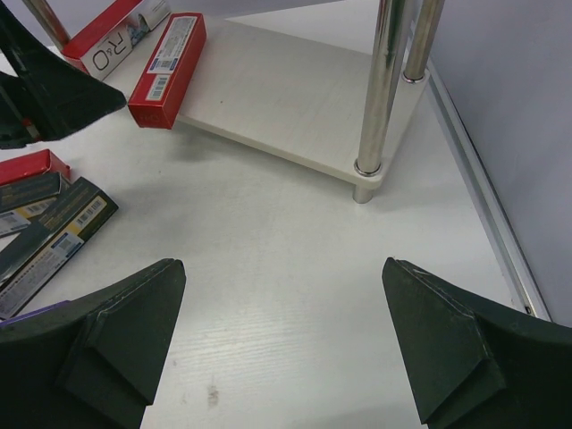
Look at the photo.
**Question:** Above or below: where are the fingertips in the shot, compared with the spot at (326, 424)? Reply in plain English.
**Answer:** In the shot, the fingertips are above the spot at (326, 424).

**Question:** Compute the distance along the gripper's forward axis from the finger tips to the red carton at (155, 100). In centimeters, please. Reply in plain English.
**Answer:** To be level with the red carton at (155, 100), the gripper must still advance 29.1cm.

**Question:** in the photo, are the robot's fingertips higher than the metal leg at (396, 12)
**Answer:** No.

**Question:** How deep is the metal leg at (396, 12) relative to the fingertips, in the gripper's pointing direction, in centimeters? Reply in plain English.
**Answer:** Looking down the gripper's axis, the fingertips are behind the metal leg at (396, 12) by 16.9cm.

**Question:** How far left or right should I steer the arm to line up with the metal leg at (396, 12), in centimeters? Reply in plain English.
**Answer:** In the left-right direction, the metal leg at (396, 12) is displaced from the claw by 7.7cm right.

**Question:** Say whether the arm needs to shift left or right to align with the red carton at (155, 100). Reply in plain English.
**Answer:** Relative to my fingers, the red carton at (155, 100) is on my left.

